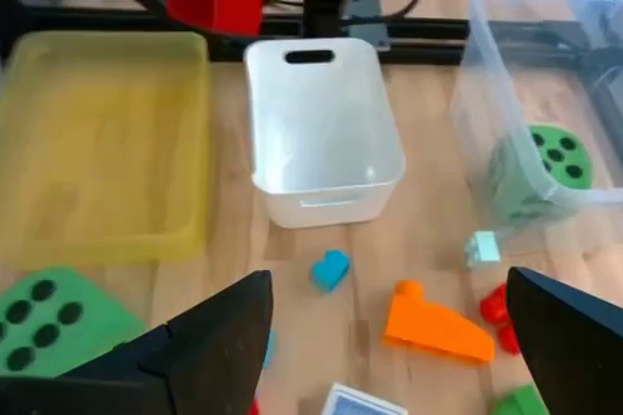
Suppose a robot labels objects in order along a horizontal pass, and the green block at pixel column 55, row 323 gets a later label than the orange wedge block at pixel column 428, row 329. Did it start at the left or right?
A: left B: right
B
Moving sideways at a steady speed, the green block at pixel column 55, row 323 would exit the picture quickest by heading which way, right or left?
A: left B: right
A
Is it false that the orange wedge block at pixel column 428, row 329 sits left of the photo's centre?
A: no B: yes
B
